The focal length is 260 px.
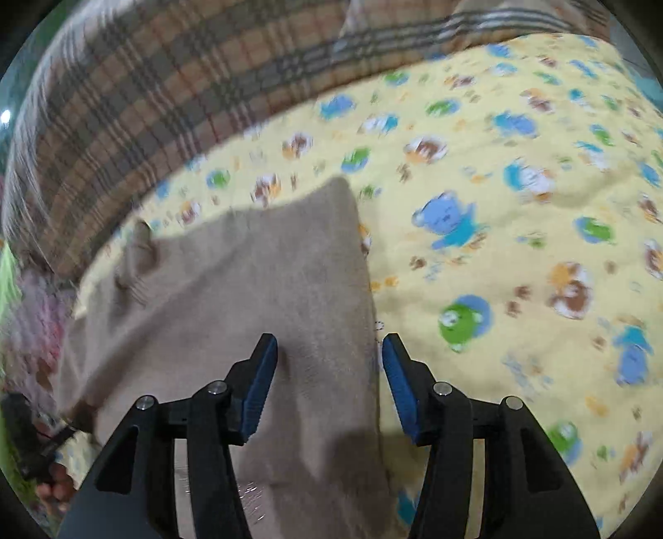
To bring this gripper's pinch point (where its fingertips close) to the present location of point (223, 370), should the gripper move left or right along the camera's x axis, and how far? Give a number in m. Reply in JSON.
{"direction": "left", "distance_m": 0.067}

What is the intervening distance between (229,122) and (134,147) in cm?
14.4

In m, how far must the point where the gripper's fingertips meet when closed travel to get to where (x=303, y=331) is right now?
0.02

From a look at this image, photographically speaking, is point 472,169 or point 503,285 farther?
point 472,169

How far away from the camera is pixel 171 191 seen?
0.28 metres

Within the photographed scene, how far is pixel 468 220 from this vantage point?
0.453 feet

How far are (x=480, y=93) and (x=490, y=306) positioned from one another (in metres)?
0.20

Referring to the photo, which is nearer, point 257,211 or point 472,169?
point 472,169

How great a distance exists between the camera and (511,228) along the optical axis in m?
0.12

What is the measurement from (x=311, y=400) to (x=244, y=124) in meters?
0.30

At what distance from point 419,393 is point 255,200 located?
0.21 meters

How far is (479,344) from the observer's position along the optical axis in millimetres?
112

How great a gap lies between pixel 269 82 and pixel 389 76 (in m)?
0.13

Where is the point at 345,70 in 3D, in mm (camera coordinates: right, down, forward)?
(19, -220, 212)

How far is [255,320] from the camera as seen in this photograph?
0.504 feet

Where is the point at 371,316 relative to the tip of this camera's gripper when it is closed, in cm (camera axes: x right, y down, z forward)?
(2.2, -1.3, 0.8)

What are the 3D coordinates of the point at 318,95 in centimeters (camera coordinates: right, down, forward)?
(-1.2, -20.0, 23.8)

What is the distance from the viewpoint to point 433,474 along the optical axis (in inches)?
1.69

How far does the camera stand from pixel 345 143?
0.693ft

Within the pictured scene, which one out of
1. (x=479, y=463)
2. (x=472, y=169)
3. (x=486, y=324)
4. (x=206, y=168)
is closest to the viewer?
(x=479, y=463)

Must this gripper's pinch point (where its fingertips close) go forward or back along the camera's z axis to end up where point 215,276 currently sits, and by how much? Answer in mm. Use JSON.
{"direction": "forward", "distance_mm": 50}

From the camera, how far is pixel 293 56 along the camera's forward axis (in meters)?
0.20

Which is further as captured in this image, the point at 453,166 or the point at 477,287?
the point at 453,166

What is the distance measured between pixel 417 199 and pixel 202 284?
169 mm

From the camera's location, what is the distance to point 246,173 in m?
0.23

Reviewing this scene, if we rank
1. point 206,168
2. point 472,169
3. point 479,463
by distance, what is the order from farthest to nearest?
point 206,168, point 472,169, point 479,463

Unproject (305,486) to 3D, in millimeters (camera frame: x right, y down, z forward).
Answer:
(-12, 112, 99)
